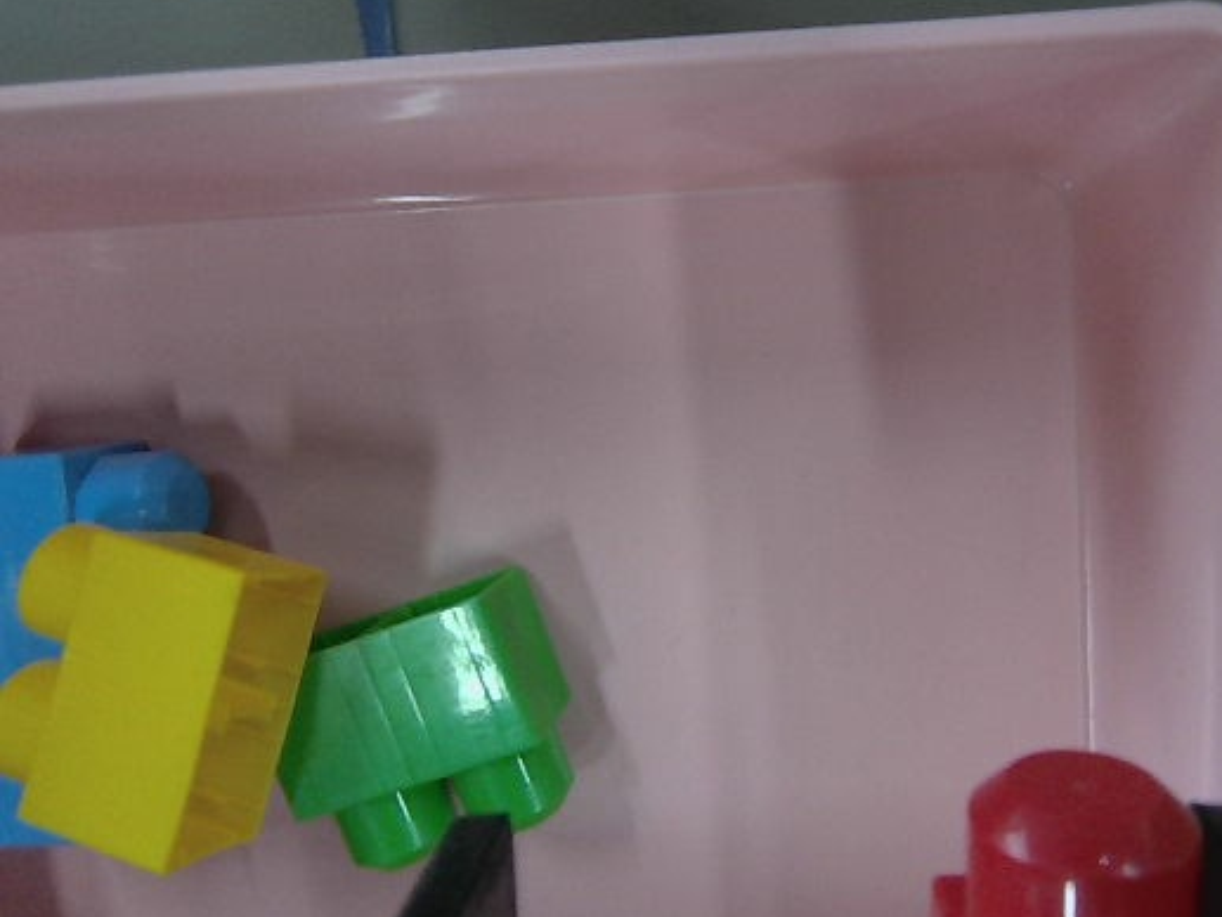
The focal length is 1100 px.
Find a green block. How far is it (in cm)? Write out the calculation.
Position in the image: (429, 707)
Edge pixels: (281, 780), (567, 680)
Apparent span = √((567 - 281)² + (780 - 680)²) = 303 px
Physical span ≈ 6.9 cm
Distance = focal length · physical span / apparent span = 1100 · 6.9 / 303 = 25.0 cm
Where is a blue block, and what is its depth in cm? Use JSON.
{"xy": [124, 485], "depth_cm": 25.5}
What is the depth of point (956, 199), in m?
0.27
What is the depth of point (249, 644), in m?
0.23
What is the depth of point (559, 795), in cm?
26.5
